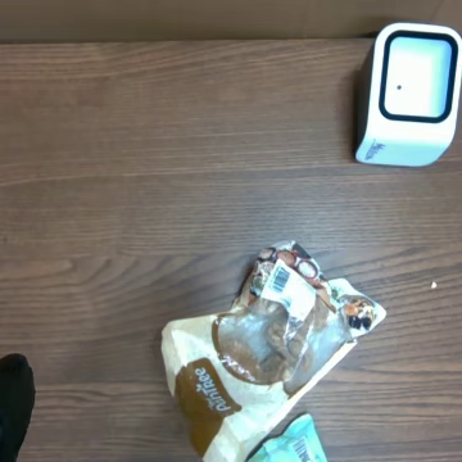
Prompt: Does the width of the white label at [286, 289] fall short of 1 cm?
Response: Nope.

Prompt: Determine whether the pale green packet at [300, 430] is down or up from the white label in the image.
Response: Down.

